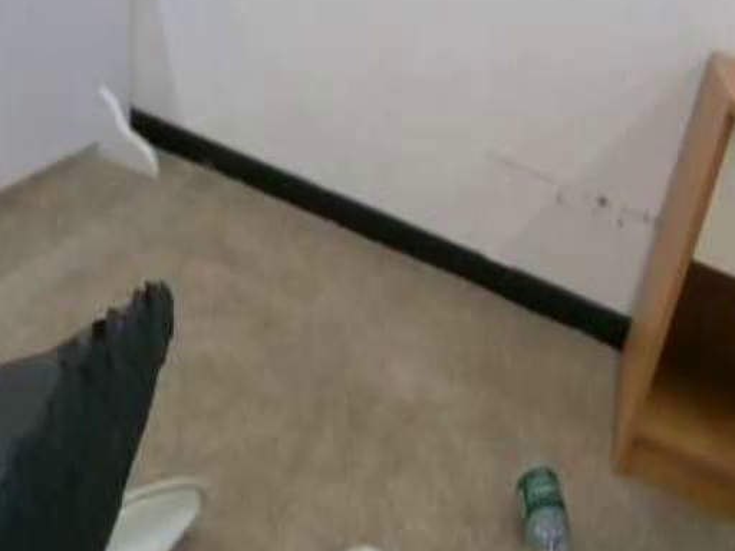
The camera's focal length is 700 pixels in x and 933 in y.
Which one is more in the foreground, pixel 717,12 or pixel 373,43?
pixel 717,12
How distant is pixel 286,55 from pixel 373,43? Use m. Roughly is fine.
0.2
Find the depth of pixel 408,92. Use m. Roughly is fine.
1.3
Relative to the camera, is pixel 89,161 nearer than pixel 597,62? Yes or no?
no
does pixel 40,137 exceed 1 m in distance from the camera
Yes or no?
yes
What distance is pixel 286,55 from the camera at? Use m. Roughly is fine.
1.4
